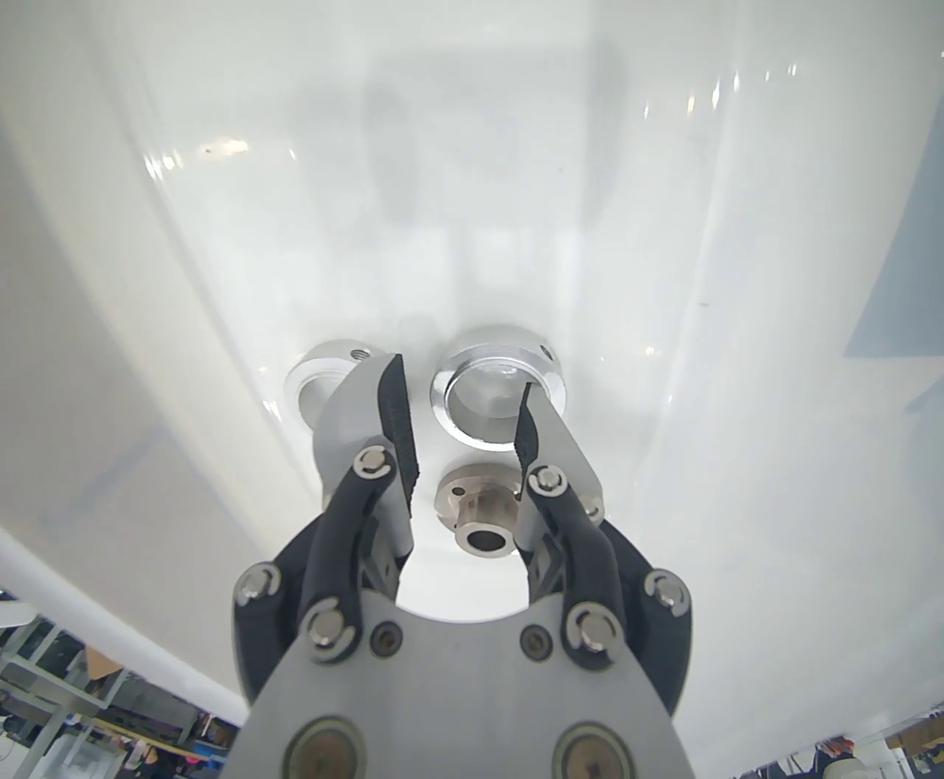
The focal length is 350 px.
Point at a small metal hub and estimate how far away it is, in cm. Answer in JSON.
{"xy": [479, 514], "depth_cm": 16.0}
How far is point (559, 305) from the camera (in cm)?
11.9
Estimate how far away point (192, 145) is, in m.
0.103
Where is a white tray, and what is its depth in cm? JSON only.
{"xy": [473, 220], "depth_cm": 10.7}
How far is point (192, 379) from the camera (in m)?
0.159
